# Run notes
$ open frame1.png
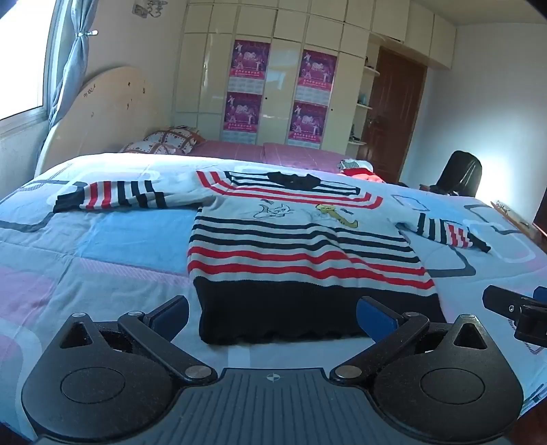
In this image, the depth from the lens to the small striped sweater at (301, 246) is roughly 0.44 m.
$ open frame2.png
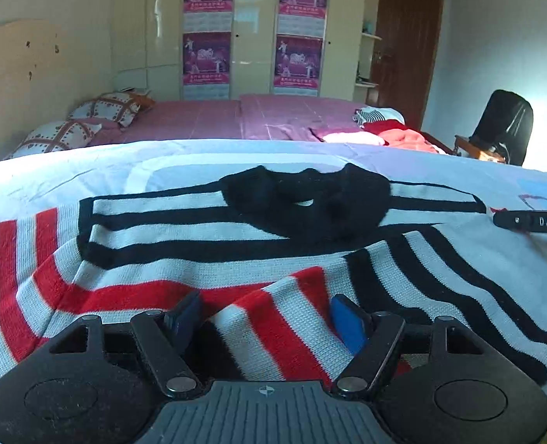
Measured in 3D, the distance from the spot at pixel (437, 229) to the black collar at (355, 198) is 0.08 m.
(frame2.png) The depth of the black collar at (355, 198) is 0.24 m.
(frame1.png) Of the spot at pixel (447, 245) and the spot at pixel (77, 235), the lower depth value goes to the spot at pixel (77, 235).
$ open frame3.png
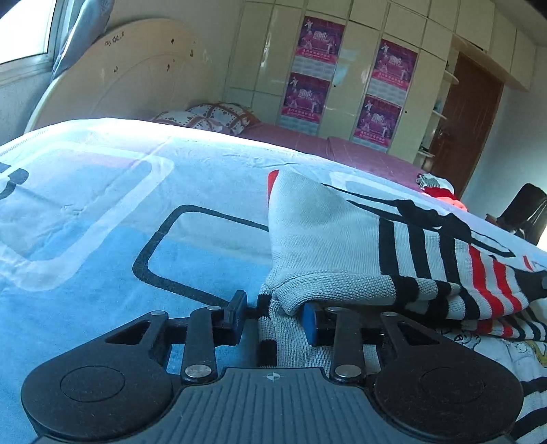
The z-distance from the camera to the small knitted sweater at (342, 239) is 0.19 m.
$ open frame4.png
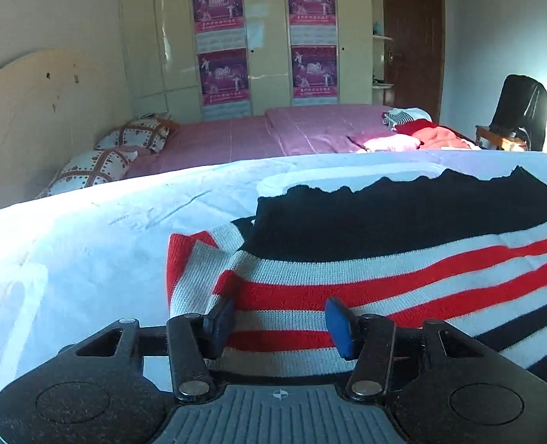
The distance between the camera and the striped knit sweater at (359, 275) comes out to 0.17 m.
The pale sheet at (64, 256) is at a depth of 0.23 m.
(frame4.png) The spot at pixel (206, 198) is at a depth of 0.30 m.
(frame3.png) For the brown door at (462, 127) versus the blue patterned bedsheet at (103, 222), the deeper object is the brown door.
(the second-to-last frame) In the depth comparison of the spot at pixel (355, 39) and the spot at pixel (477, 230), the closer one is the spot at pixel (477, 230).
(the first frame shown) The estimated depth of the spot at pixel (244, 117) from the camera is 2.62 m.
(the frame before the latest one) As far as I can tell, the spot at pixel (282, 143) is 1.51 m from the camera.
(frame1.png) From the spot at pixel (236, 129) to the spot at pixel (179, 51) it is 1.16 m.
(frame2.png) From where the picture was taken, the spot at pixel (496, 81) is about 1.92 m away.
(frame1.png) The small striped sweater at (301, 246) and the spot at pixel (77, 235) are 0.40 m apart.
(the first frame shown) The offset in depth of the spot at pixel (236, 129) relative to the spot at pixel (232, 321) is 2.41 m.
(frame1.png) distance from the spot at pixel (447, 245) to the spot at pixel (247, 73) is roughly 2.65 m
